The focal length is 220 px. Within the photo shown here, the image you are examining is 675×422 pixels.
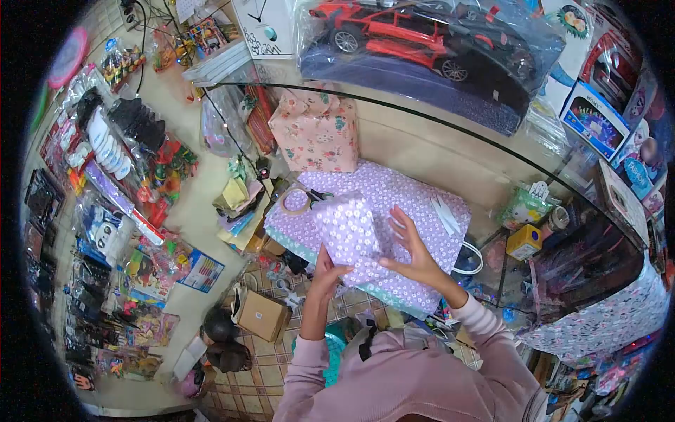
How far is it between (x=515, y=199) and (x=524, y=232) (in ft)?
0.298

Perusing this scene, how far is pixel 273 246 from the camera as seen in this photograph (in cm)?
107.5

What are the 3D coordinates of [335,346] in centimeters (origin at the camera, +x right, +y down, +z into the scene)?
(-7.4, 60.4, 81.1)

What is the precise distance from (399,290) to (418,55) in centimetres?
45.4

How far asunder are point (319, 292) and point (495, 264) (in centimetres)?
57.7

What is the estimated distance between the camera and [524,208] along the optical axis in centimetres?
40.7

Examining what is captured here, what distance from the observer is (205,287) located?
1.153 meters

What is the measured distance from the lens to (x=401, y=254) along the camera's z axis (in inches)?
19.59

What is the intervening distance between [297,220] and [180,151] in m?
0.602

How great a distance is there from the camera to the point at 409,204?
1.867 ft

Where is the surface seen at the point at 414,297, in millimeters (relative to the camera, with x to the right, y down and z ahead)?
(143, 203, 454)

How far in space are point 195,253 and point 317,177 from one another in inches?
36.62

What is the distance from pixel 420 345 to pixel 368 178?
45.8 centimetres

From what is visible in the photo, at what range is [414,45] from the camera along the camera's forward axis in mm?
145

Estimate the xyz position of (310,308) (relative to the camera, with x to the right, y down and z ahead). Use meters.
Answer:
(-0.080, 0.191, 0.379)

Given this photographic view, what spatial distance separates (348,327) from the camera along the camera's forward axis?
1223 millimetres

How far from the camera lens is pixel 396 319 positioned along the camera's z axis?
120.6cm

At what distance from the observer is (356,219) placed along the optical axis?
13.65 inches
